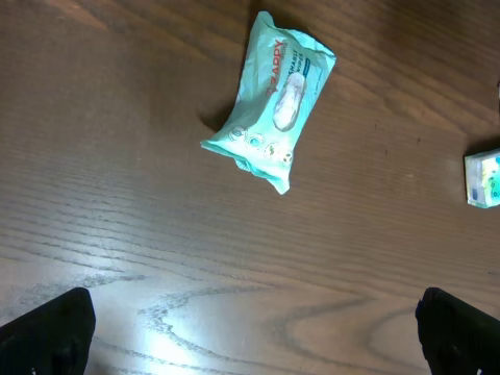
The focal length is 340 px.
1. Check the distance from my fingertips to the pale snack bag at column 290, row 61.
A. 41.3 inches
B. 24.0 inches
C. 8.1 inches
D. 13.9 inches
C
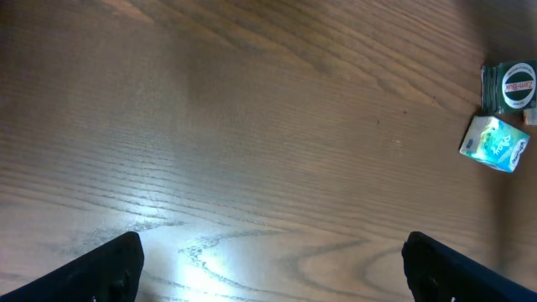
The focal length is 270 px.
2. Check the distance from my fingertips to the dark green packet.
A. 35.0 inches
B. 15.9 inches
B
